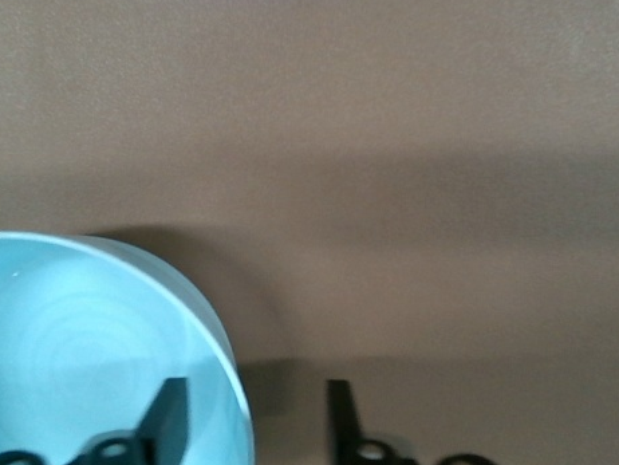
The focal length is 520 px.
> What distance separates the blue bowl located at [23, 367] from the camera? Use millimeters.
175
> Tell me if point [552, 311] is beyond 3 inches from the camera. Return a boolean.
true
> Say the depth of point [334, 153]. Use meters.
0.162
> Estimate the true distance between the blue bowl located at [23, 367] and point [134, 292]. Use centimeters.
4.9
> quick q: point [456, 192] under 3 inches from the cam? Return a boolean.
false
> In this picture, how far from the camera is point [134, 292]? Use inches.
6.6
